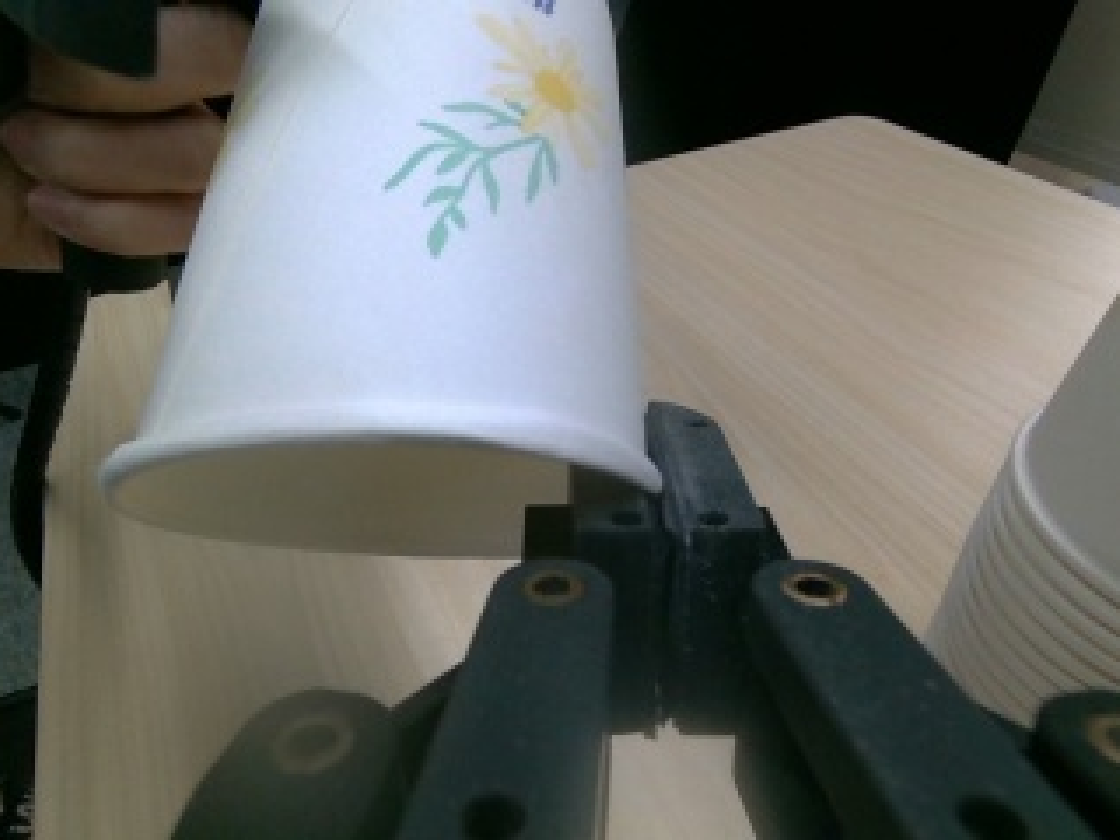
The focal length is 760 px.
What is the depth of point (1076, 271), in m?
0.409
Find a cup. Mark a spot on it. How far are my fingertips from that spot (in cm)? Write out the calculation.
Where the fingertips would meet: pixel (629, 463), depth ≈ 11.2 cm
Cup: pixel (397, 383), depth ≈ 7.4 cm
Forward = object depth - fingertip depth = 7.4 - 11.2 = -3.8 cm
Right of the fingertips ≈ -2.6 cm
Down from the fingertips ≈ -1.0 cm
Straight-line distance = sqrt(forward^2 + right^2 + down^2) = sqrt((-3.8)^2 + (-2.6)^2 + (-1.0)^2) = 4.7 cm
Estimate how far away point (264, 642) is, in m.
0.248
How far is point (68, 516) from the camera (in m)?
0.296
